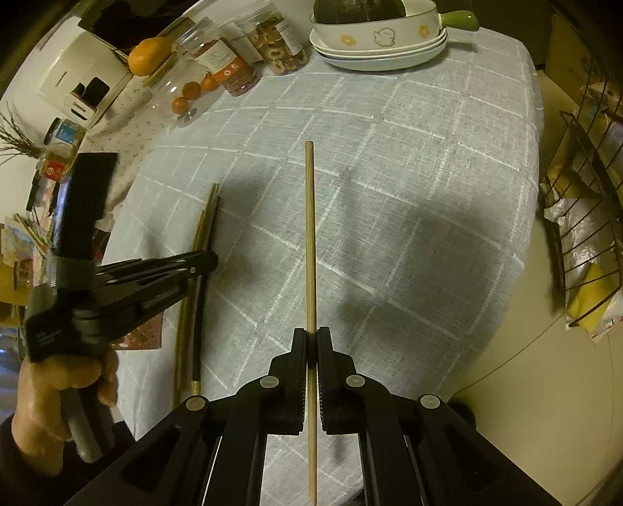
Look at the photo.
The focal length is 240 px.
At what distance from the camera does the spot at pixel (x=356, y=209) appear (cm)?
18.2 cm
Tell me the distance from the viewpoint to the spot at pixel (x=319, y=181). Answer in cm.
20.0 cm
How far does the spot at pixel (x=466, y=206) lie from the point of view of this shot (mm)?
147 mm
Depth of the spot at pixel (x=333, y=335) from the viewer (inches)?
6.8 in
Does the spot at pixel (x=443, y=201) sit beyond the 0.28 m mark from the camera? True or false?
False
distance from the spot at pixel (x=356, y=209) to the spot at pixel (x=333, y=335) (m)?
0.099 m
